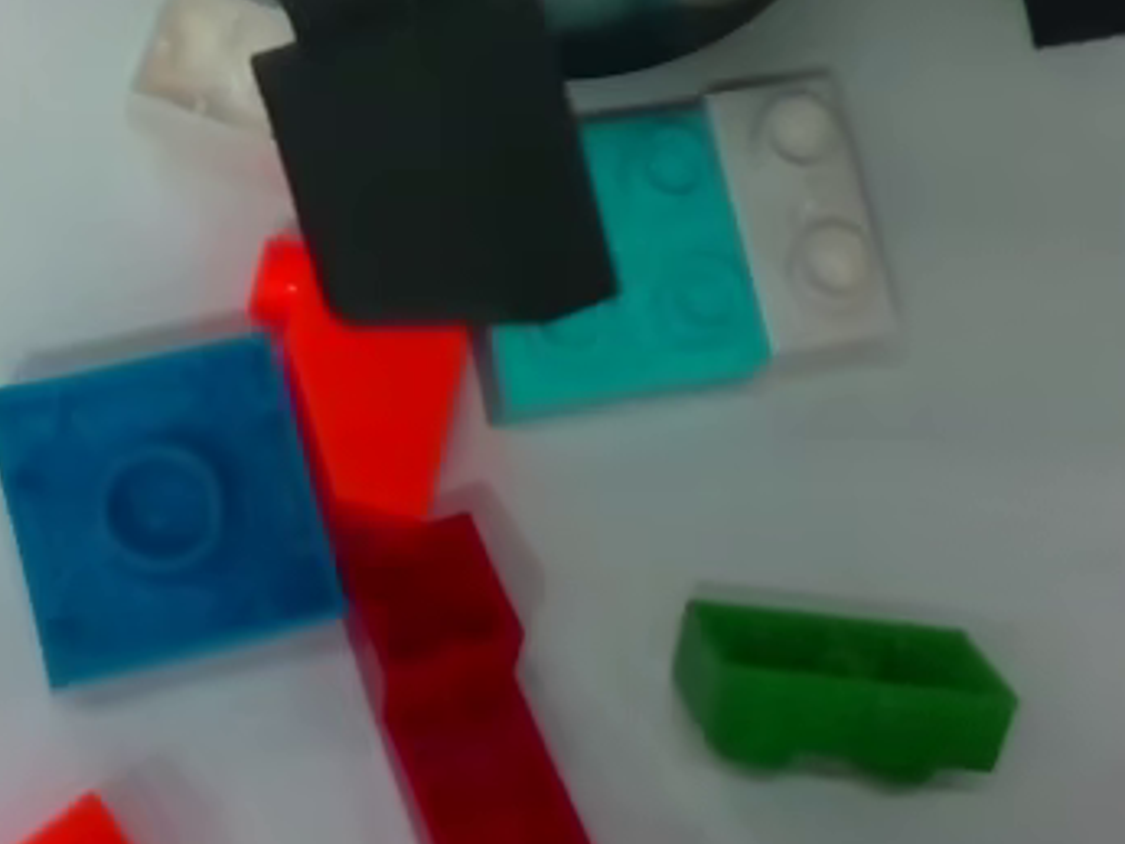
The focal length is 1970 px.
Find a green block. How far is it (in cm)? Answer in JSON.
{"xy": [904, 702], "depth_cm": 20.8}
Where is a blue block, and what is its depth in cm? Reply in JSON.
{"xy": [171, 539], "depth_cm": 20.8}
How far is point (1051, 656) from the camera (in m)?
0.22
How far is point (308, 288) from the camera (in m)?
0.21
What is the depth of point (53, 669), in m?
0.20
